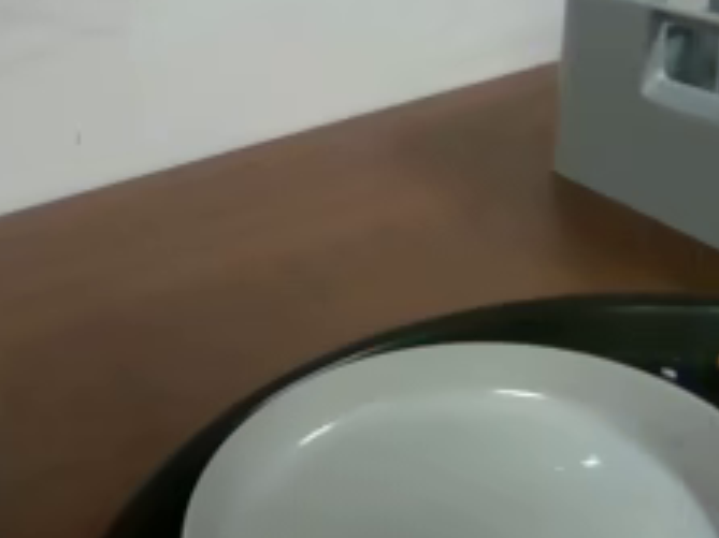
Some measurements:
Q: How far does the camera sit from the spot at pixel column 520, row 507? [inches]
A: about 14.1 inches
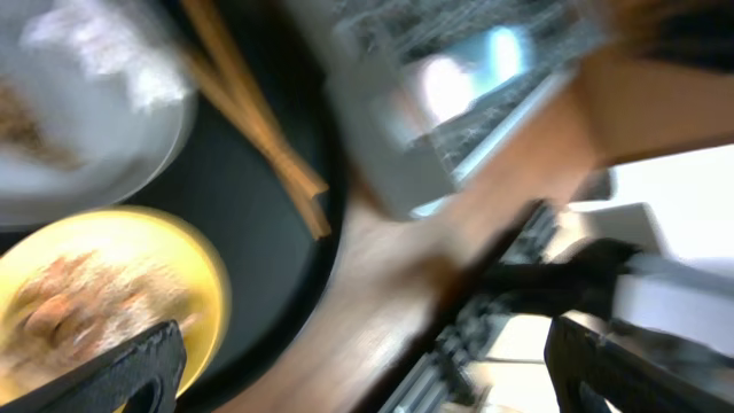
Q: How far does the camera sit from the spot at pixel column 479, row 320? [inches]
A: about 16.8 inches
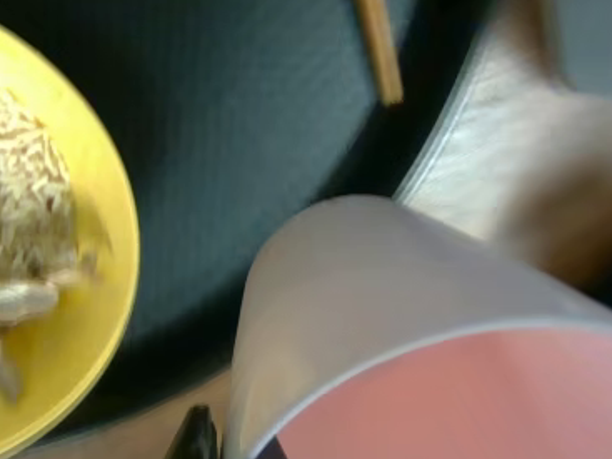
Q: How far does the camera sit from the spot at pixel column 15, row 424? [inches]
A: about 5.5 inches
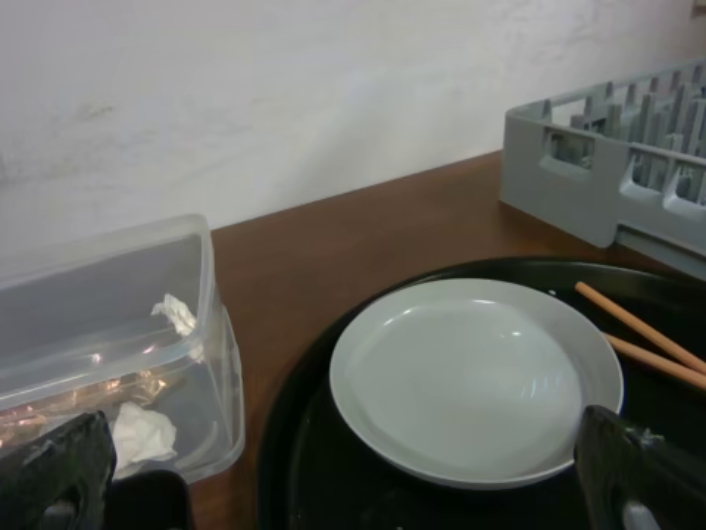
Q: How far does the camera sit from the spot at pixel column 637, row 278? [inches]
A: about 15.0 inches
